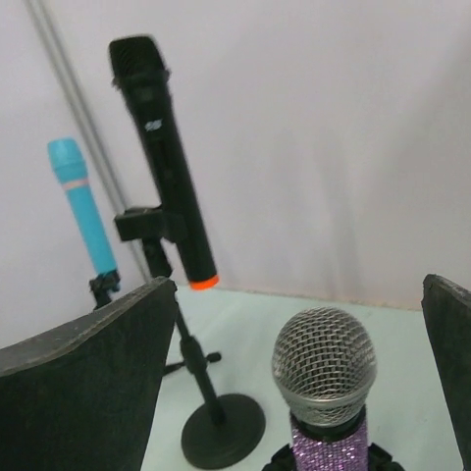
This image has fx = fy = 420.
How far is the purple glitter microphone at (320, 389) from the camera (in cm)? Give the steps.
Real size: about 4.0 cm
Edges: (280, 389), (368, 389)
Size in pixels = 368 - 280 = 88 px
Depth = focal length * real size / size in pixels = 420 * 4.0 / 88 = 19.1 cm
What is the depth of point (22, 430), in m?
0.067
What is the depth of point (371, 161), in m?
0.633
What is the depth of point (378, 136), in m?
0.611
